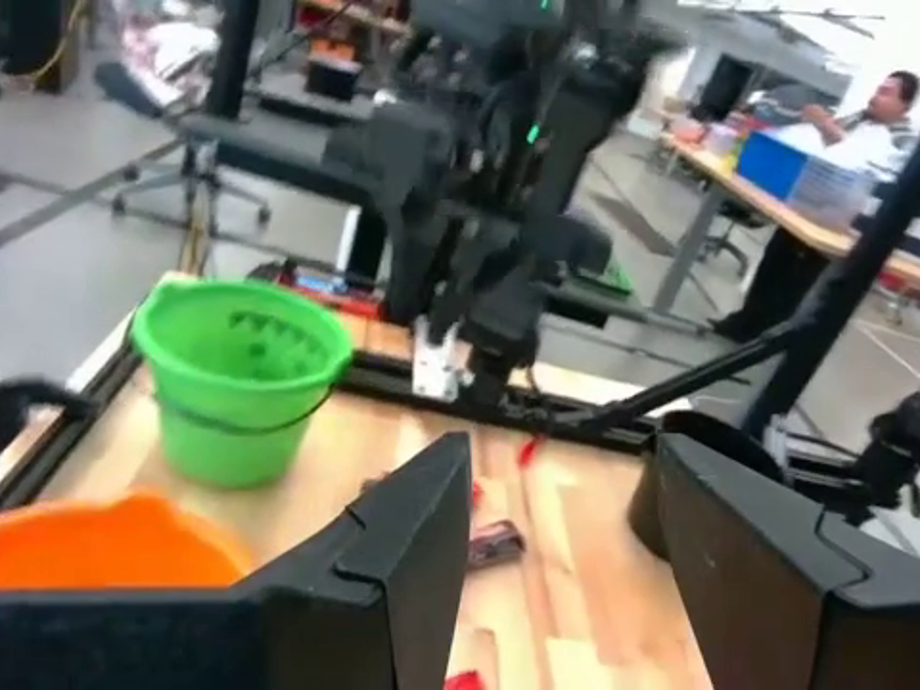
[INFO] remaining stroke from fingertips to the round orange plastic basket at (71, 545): 16.8 cm
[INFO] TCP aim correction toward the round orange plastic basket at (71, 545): left: 23.8 cm, then down: 14.8 cm
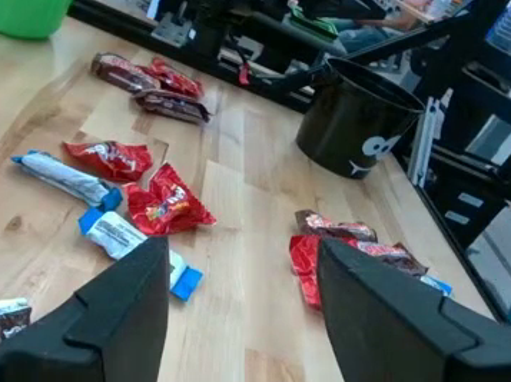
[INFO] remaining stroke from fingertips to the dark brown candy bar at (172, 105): 44.4 cm
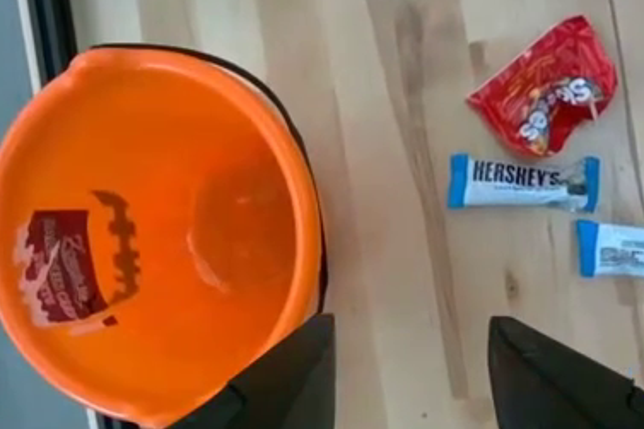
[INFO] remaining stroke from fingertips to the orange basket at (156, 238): 23.9 cm
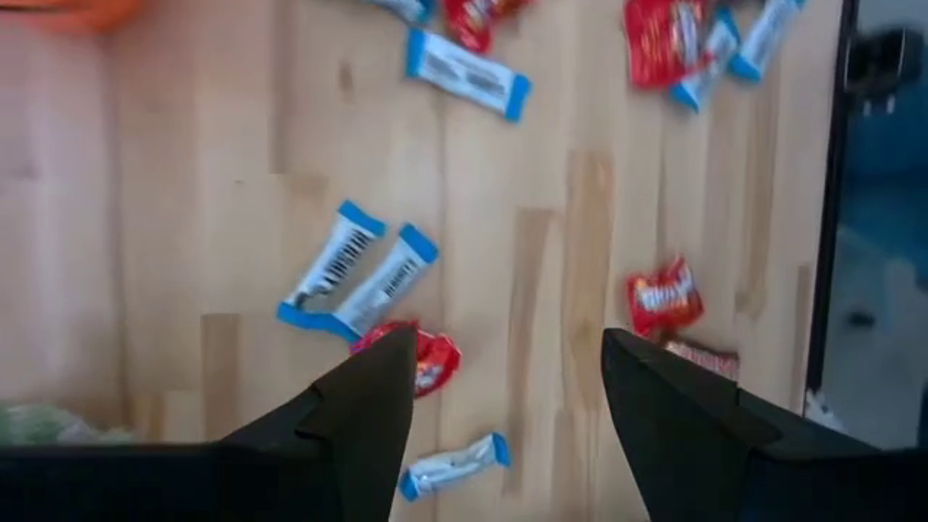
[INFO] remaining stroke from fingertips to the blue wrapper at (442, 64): 25.6 cm
